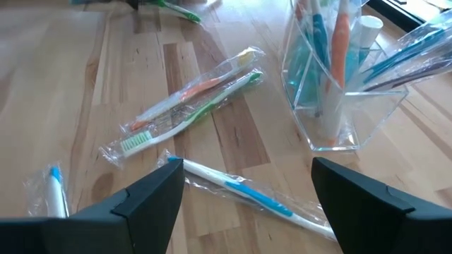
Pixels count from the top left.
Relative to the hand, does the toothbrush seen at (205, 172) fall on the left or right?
left

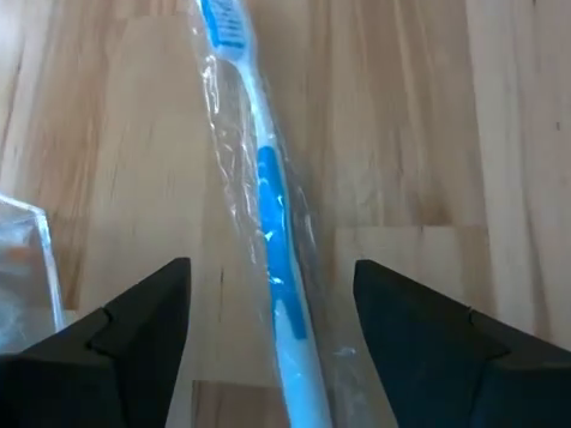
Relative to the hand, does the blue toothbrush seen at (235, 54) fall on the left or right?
left

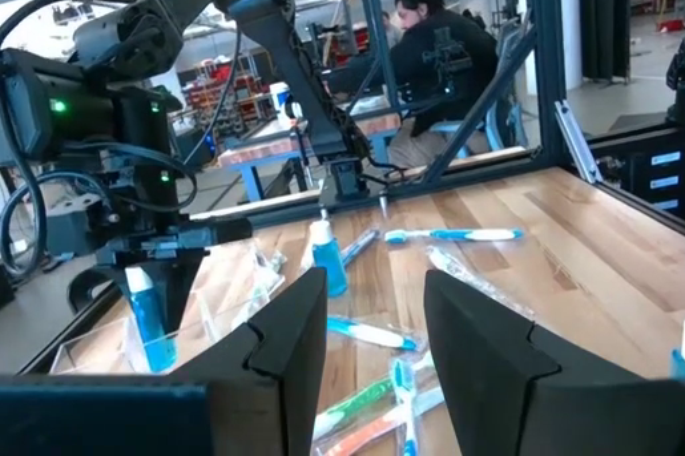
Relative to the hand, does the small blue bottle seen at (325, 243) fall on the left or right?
left

